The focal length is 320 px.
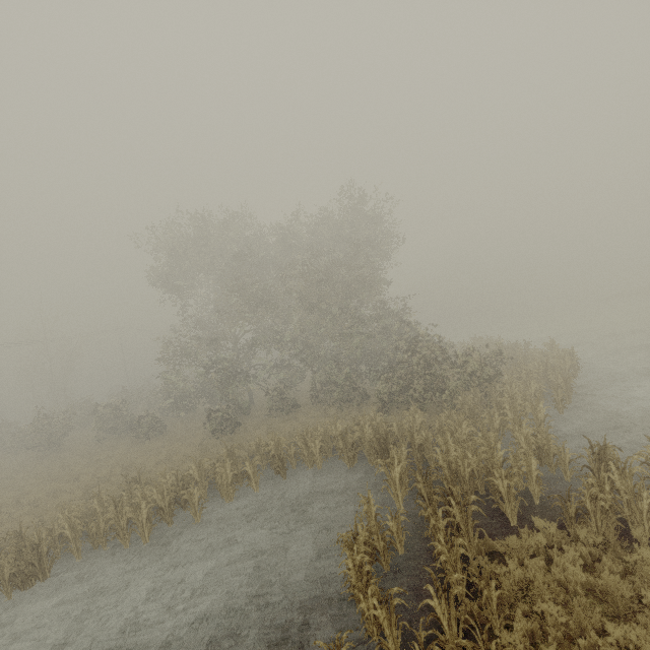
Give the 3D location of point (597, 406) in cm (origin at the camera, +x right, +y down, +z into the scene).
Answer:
(1315, 394, 1567)

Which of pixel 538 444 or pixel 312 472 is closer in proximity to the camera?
pixel 538 444

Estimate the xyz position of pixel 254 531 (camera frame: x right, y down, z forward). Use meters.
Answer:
(-2.50, 7.32, 11.51)

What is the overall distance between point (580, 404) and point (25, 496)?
29935mm

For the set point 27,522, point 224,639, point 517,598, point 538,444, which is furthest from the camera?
point 27,522

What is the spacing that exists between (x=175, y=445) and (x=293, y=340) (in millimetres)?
10703

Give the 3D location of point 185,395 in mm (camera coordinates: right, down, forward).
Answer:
(-11870, 6000, 27625)

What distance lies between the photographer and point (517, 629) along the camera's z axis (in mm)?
6145

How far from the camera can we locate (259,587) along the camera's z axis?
8.95 metres

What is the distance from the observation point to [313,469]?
15.3 metres

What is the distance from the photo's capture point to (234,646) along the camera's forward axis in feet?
24.3

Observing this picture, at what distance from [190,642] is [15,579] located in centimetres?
834

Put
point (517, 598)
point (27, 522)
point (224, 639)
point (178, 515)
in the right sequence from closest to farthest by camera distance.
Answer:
point (517, 598) → point (224, 639) → point (178, 515) → point (27, 522)

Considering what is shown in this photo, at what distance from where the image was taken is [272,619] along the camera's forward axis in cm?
789

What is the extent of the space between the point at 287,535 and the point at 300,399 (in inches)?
666

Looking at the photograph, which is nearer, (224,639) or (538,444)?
(224,639)

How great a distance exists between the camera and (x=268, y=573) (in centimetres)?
940

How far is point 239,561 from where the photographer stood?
10.2 meters

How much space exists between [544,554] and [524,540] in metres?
0.65

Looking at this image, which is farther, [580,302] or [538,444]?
[580,302]

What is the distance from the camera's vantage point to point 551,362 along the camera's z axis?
824 inches

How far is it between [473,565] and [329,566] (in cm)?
391
